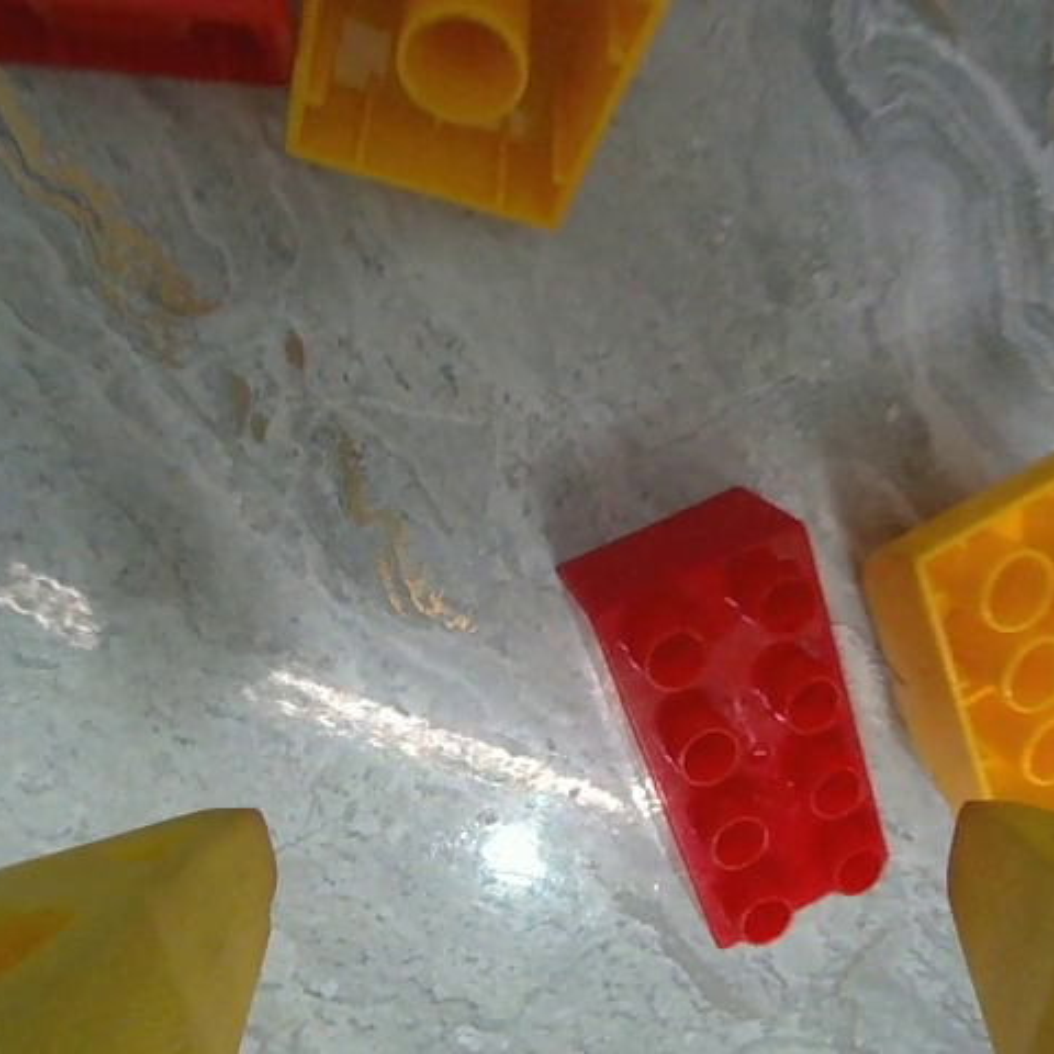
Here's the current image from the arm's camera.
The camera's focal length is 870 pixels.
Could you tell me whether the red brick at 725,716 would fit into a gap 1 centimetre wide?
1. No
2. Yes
1.
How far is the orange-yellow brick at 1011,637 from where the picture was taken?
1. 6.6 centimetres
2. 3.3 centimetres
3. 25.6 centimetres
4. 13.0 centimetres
4.
